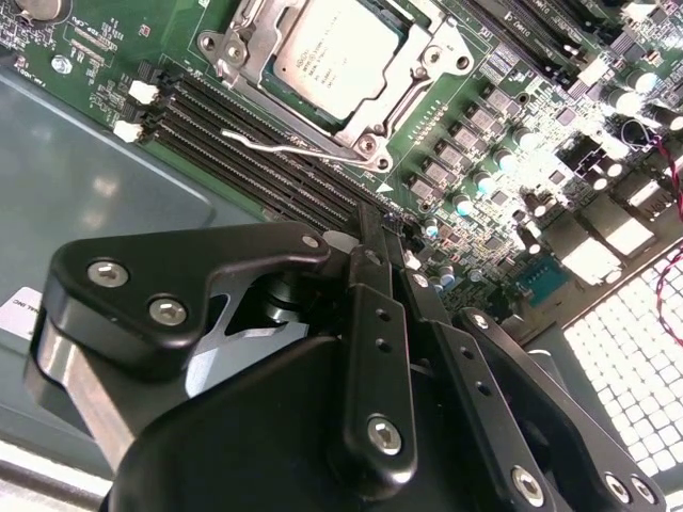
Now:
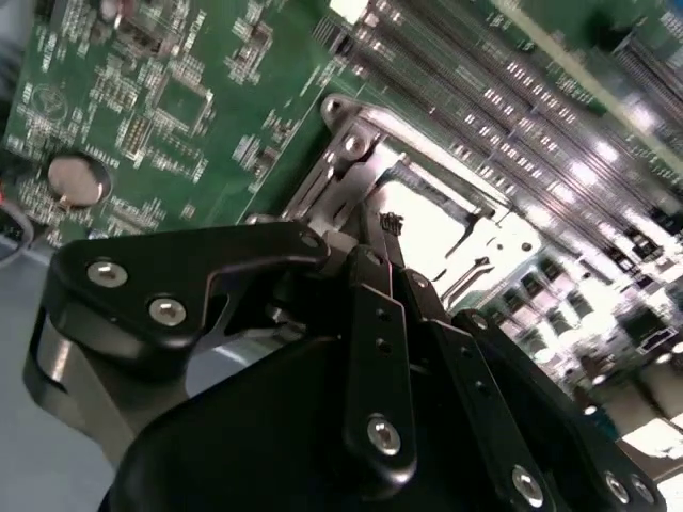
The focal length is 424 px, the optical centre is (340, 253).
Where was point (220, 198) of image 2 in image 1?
[173, 15]
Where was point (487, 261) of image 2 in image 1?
[425, 76]
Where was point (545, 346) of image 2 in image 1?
[488, 176]
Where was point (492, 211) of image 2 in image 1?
[428, 22]
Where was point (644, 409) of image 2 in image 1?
[581, 233]
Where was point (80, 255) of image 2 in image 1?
on the gripper
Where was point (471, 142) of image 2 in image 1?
out of view
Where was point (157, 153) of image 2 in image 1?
out of view
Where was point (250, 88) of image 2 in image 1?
out of view
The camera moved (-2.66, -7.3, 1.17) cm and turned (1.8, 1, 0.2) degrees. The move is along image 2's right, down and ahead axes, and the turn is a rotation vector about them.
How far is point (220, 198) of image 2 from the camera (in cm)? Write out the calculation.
In image 1: (173, 15)
Lens distortion: small
Without the rotation = (173, 15) rotated by (-1.8, -1, -0.2) degrees = (167, 31)
Parallax in y = 31 - 198 = -167 px
Pixels from centre = 31 - 253 = -222 px
Depth = (focal length * move down - pixels from centre * move ahead) / parallax = (424 * (-7.3) - (-222) * 1.17) / (-167) = (-3095.2 - (-259.74)) / (-167) = -2835.46 / (-167) = 17.0 cm
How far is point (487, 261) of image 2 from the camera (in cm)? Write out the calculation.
In image 1: (425, 76)
Lens distortion: small
Without the rotation = (425, 76) rotated by (-1.8, -1, -0.2) degrees = (416, 92)
Parallax in y = 92 - 261 = -169 px
Pixels from centre = 92 - 253 = -161 px
Depth = (focal length * move down - pixels from centre * move ahead) / parallax = (424 * (-7.3) - (-161) * 1.17) / (-169) = (-3095.2 - (-188.37)) / (-169) = -2906.83 / (-169) = 17.2 cm
